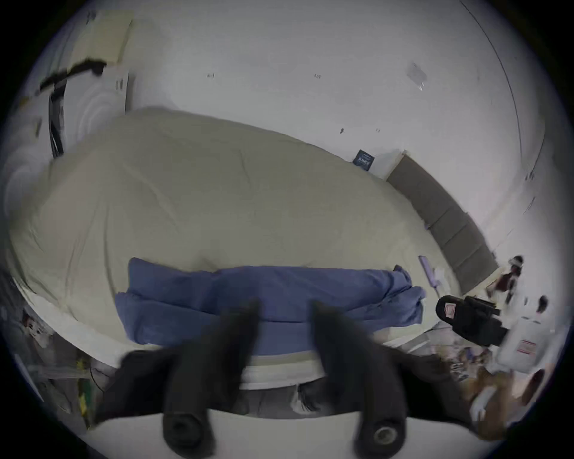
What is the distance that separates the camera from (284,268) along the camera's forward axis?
0.955 feet

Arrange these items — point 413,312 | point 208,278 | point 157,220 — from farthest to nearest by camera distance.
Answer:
1. point 413,312
2. point 157,220
3. point 208,278

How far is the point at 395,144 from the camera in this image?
112.6cm

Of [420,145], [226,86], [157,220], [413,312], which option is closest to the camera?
[157,220]

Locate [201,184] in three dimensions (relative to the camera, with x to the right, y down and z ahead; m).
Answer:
(-0.214, -0.114, 0.376)

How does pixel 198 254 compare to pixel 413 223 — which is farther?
pixel 413 223

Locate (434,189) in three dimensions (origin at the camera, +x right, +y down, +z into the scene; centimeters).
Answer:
(99.8, -27.8, 84.4)

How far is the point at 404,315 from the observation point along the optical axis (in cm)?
30.2

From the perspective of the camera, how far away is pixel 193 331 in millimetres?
154

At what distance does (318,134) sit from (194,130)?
824 mm

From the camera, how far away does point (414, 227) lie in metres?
0.788

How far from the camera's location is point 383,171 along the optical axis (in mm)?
1320

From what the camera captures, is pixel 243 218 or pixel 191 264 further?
pixel 243 218

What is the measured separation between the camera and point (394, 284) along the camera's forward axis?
344 millimetres

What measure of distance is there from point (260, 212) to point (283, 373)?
13.05 inches

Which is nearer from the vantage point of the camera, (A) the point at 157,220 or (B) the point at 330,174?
(A) the point at 157,220

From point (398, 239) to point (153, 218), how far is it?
817mm

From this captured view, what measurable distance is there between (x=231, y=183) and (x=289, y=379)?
445 mm

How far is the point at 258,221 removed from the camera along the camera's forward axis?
37.2 cm

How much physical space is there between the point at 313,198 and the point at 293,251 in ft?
0.803

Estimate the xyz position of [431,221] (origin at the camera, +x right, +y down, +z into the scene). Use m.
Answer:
(0.930, -0.056, 0.835)

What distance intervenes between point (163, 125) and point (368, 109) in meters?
1.280

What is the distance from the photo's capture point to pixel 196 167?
413mm
